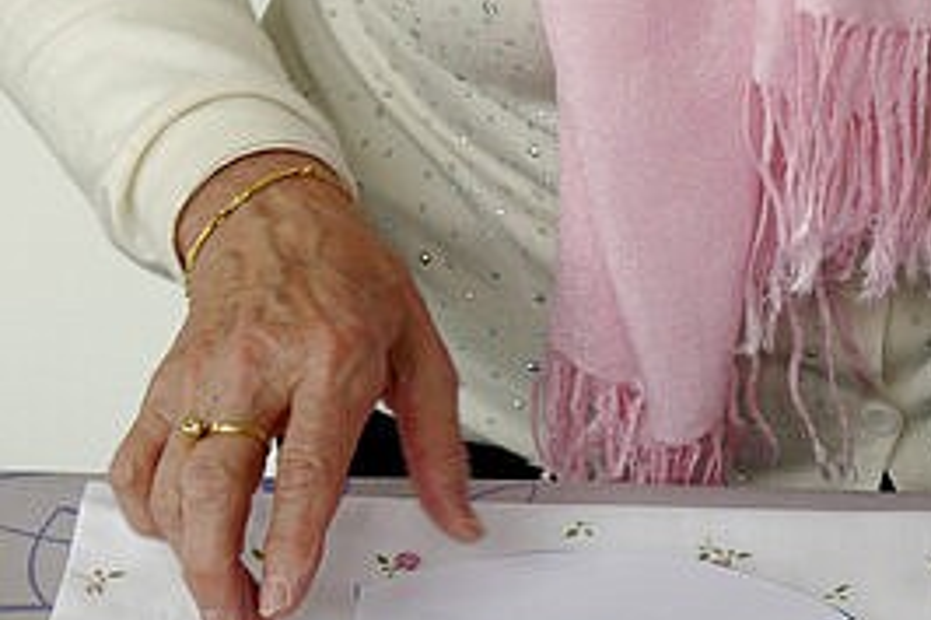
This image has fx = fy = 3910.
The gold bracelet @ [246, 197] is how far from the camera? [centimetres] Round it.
~139 centimetres
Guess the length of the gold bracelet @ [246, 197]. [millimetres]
~59 millimetres
